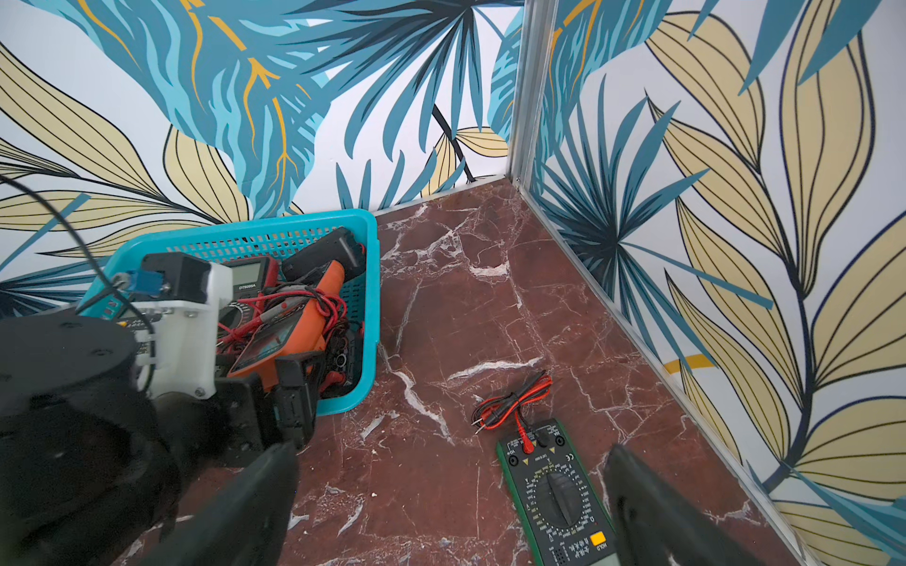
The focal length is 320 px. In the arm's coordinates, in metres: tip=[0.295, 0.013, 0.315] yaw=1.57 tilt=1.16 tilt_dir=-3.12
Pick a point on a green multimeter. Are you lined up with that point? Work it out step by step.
Green multimeter: pixel (559, 495)
Going straight down, the gripper lands at: (462, 532)
Gap right in the picture ≈ 0.098 m
Gap up in the picture ≈ 0.027 m
Picture right, in the arm's axes = (cos(yaw), sin(yaw)) = (cos(1.57), sin(1.57)) = (0.001, 1.000)
Picture up, in the arm's axes = (-sin(yaw), cos(yaw)) = (-1.000, 0.001)
Move = gap right × picture right + gap up × picture up = 0.098 × (0.001, 1.000) + 0.027 × (-1.000, 0.001) = (-0.027, 0.098) m
New position = tip + move = (0.295, 0.013) + (-0.027, 0.098) = (0.268, 0.111) m
Length of the move = √((-0.027)² + 0.098²) = 0.102 m
Lined up (within 0.02 m)? 0.102 ≥ 0.02, so no
